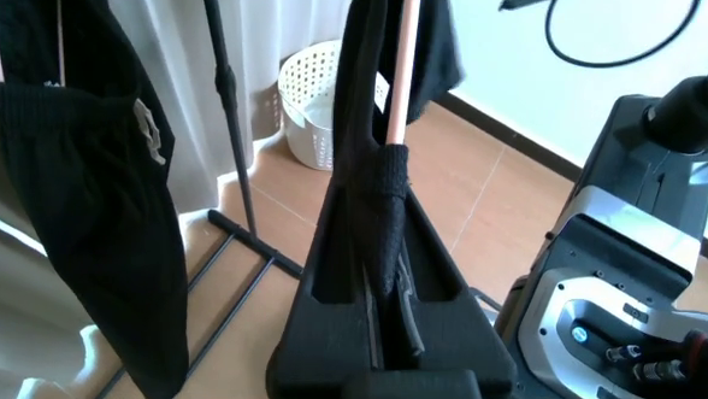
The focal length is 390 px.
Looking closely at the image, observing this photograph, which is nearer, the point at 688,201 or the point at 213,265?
the point at 688,201

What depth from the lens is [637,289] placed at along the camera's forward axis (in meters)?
0.481

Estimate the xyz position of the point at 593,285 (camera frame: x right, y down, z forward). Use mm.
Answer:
(281, 101, 466)

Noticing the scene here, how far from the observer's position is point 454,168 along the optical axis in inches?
64.98

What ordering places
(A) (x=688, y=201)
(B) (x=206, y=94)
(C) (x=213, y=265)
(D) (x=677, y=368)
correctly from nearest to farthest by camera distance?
(D) (x=677, y=368), (A) (x=688, y=201), (B) (x=206, y=94), (C) (x=213, y=265)

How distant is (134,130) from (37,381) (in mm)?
1097

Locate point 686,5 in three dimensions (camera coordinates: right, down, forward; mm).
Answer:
(892, -520, 1078)

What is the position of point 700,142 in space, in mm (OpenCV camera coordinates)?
(456, -75, 527)

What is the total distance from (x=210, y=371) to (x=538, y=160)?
150.7 centimetres

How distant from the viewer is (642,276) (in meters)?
0.487

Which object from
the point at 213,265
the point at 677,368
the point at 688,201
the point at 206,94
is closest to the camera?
the point at 677,368

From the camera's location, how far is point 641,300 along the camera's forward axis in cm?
47.3

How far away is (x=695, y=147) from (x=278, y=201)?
1.200 metres

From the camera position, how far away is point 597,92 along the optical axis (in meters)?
1.368

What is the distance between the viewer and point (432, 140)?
1.704 metres

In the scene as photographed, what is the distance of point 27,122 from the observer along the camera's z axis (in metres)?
0.263

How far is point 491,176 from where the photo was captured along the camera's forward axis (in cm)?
165.2

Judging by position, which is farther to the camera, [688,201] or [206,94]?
[206,94]

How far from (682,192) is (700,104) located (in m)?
0.113

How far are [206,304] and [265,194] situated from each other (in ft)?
1.469

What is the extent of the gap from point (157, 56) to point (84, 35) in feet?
1.142

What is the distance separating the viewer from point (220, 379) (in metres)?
1.182

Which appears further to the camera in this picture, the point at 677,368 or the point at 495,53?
the point at 495,53
